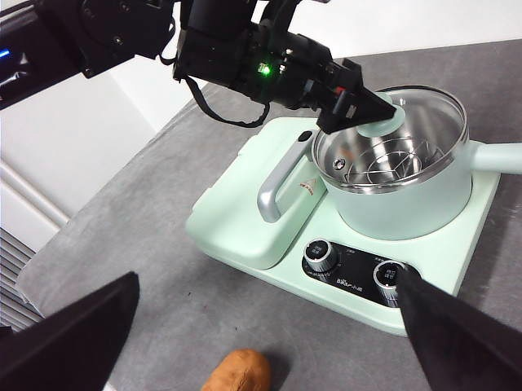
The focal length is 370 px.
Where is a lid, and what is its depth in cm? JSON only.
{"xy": [360, 163], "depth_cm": 39.7}
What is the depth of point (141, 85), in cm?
143.8
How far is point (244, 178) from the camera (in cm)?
53.8
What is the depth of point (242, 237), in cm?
45.9
